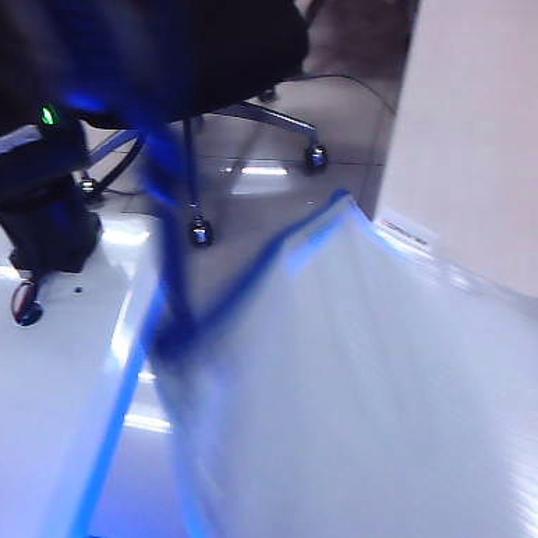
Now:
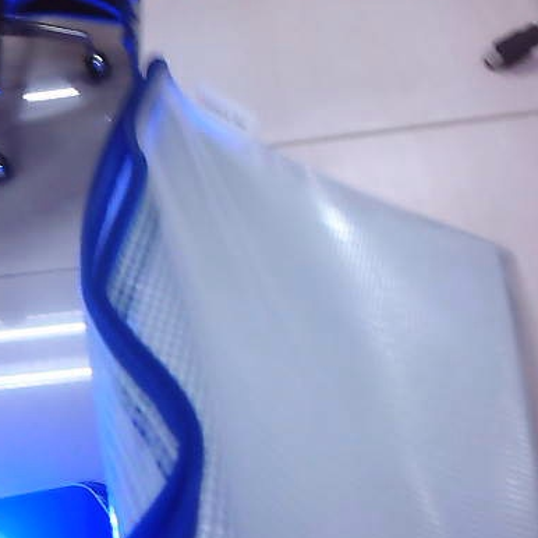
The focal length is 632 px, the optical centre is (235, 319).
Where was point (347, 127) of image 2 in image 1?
out of view
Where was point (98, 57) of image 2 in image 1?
[318, 151]
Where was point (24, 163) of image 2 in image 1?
[225, 233]
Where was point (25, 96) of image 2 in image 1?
[243, 174]
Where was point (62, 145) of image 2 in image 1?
[263, 224]
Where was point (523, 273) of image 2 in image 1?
out of view
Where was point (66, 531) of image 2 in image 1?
out of view
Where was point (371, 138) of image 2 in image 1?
out of view
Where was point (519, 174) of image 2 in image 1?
out of view
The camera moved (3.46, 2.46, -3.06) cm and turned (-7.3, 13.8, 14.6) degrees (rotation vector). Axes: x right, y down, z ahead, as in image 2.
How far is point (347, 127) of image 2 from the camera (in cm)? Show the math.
Same point in image 1: out of view, so can't triangulate
Depth ≈ 44.1 cm
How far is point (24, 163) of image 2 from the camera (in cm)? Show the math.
Same point in image 1: (225, 233)
Lens distortion: small
Without the rotation = (225, 233) rotated by (7.3, -13.8, -14.6) degrees = (34, 171)
Disparity in x = 34 - 24 = 10 px
Pixels from centre = 34 - 235 = -201 px
Depth = (focal length * move right - pixels from centre * move ahead) / disparity = (632 * 3.46 - (-201) * (-3.06)) / 10 = (2186.72 - 615.06) / 10 = 1571.66 / 10 = 157.2 cm
